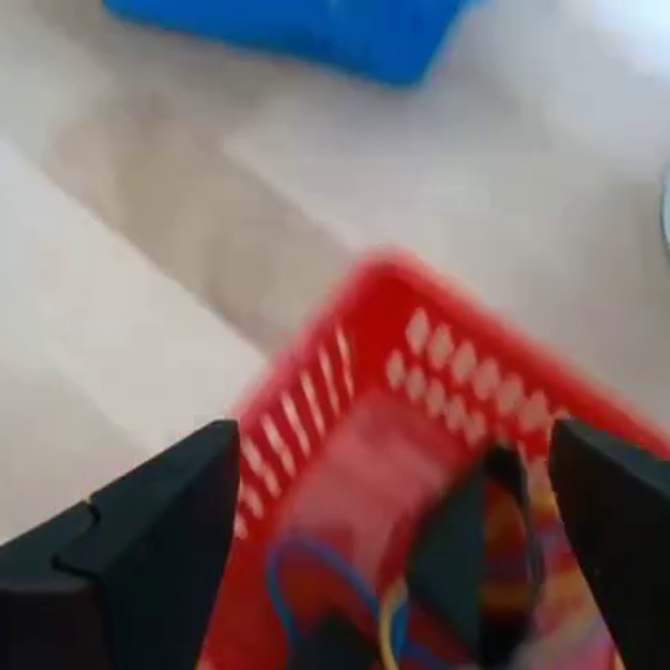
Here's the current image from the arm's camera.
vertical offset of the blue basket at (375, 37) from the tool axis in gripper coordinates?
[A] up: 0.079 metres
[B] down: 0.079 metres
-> [A] up: 0.079 metres
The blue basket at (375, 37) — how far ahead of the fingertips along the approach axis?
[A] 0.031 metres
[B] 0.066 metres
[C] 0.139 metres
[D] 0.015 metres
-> [C] 0.139 metres
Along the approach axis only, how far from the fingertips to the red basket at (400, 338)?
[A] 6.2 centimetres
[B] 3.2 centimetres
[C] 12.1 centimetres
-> [A] 6.2 centimetres
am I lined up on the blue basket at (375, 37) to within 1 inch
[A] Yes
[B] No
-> [B] No
